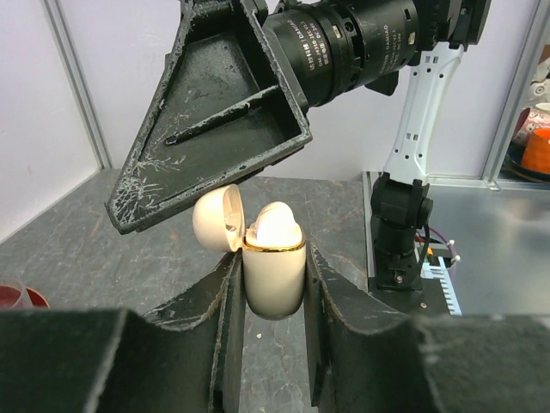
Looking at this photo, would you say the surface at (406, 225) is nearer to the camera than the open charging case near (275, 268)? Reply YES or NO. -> NO
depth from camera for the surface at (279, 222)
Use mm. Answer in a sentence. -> The surface at (279, 222) lies at roughly 116 mm from the camera.
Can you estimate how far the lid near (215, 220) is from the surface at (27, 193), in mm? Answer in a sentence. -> Between the surface at (27, 193) and the lid near (215, 220), the distance is 832 mm.
